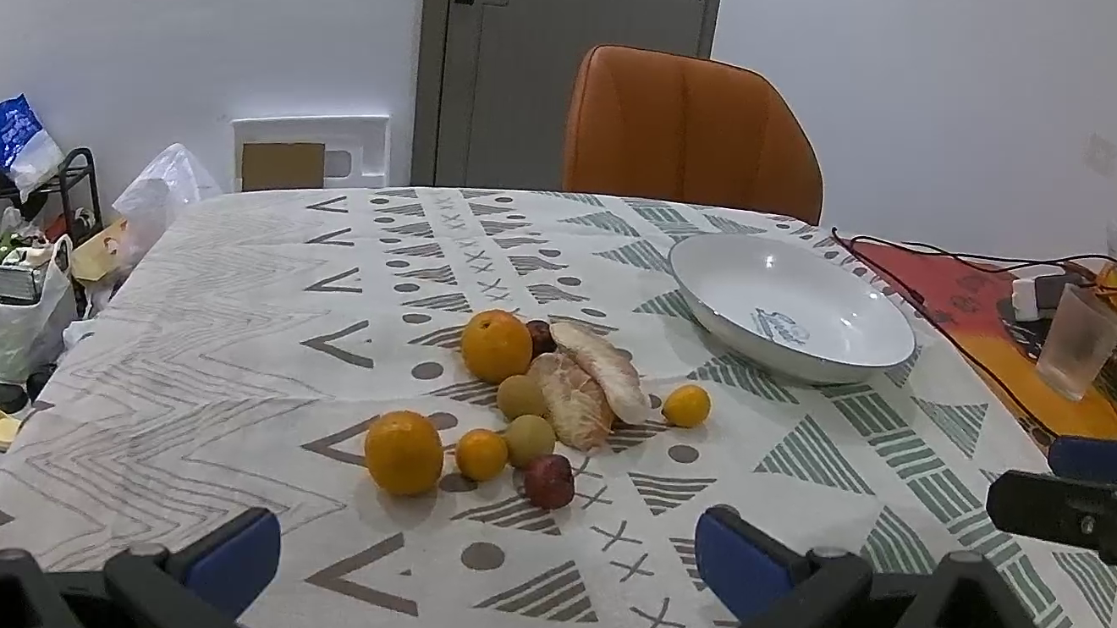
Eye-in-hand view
Question: Could you tell me whether the small yellow fruit seen at 481,454 would fit into a gap 0.01 m wide?
A. Yes
B. No
Answer: B.

Question: Depth check: which is nearer the camera, the small yellow fruit seen at 481,454 or the white plate?
A. the white plate
B. the small yellow fruit
Answer: B.

Question: Find the distance between the small dark red fruit seen at 547,472 and the camera.
A. 0.845 m
B. 0.490 m
C. 0.165 m
D. 0.285 m
Answer: D.

